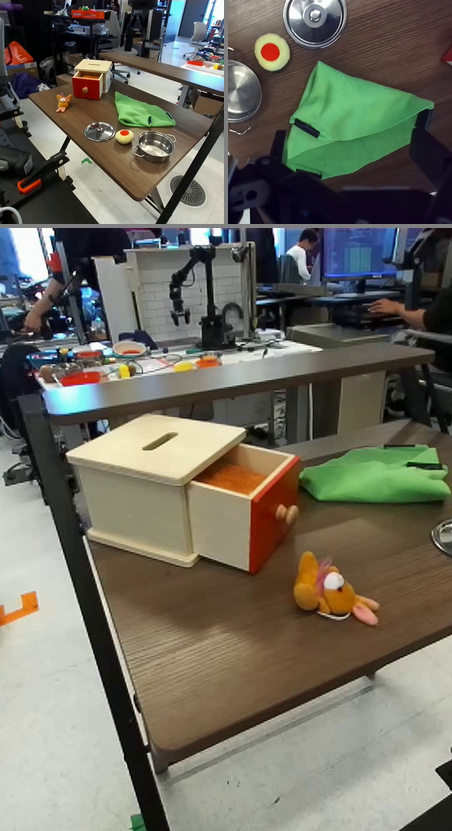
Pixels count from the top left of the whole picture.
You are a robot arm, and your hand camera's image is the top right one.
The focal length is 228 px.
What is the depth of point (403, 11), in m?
0.343
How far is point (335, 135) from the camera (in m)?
0.381
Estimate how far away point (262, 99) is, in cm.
39.2
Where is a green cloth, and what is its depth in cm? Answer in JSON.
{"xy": [361, 112], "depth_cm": 35.9}
